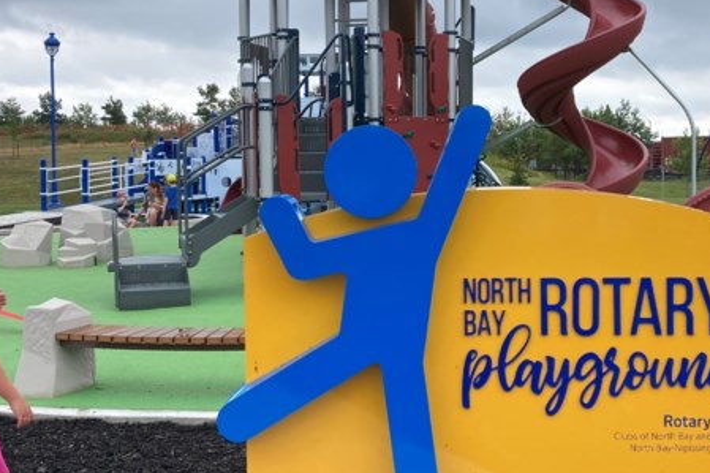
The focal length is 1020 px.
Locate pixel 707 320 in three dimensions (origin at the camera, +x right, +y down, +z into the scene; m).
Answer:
(1.35, 0.32, 3.85)

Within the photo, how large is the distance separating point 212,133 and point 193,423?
20.5 m

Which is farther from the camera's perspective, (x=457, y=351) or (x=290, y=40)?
(x=290, y=40)

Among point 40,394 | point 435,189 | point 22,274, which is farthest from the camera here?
point 22,274

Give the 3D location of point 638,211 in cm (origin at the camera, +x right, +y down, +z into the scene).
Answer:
(108, -10, 384)

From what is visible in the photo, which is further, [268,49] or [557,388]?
[268,49]

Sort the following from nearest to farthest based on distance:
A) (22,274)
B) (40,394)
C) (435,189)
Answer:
(435,189) → (40,394) → (22,274)

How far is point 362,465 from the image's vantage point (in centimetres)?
397

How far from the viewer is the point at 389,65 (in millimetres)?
12535

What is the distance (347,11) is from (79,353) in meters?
7.58

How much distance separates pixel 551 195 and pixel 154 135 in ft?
201

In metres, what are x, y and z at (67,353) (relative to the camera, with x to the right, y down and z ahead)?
(-2.01, 0.81, 7.37)

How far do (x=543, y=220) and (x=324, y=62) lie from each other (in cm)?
942

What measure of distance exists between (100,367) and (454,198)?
5.21 metres

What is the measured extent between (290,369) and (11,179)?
49.1m

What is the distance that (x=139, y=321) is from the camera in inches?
422

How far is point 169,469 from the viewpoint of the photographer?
217 inches

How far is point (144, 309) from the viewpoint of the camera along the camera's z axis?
11.5 metres

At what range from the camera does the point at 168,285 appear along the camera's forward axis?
37.8ft

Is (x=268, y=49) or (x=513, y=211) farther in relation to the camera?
(x=268, y=49)

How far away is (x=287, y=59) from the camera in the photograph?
1230cm

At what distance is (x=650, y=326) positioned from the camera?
3.87m

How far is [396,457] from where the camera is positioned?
3858 millimetres
